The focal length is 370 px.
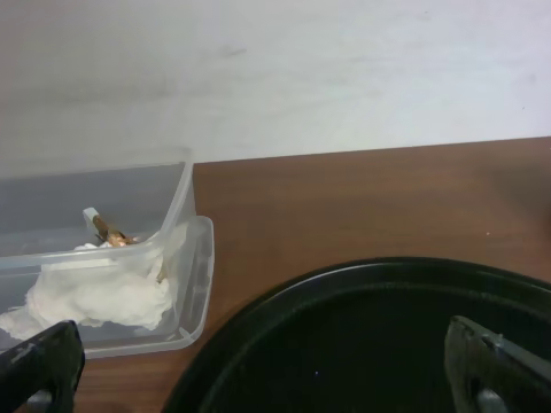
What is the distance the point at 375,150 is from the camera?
2.018 ft

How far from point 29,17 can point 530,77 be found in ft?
2.45

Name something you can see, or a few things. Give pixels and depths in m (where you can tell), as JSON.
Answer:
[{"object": "round black tray", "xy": [392, 333], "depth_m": 0.296}, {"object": "clear box", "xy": [127, 195]}, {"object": "wrappers", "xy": [99, 293], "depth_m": 0.292}]

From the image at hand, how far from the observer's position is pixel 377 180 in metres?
0.53

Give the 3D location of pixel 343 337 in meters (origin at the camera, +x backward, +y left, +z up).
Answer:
(-0.294, -0.053, -0.104)

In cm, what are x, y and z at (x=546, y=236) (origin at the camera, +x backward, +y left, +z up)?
(-39.3, -28.4, -3.2)

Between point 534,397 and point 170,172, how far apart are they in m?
0.38

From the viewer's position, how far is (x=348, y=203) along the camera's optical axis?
0.48m

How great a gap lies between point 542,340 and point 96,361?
0.34 m

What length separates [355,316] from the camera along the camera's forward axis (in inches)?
12.31

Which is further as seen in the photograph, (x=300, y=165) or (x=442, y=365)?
(x=300, y=165)

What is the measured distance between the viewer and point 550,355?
27.1 cm

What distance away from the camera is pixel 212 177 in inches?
22.39

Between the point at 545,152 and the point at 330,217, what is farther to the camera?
the point at 545,152

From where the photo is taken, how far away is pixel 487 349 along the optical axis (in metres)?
0.08

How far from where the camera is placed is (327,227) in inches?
17.12

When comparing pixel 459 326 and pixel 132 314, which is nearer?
pixel 459 326

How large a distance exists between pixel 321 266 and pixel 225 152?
0.32 m
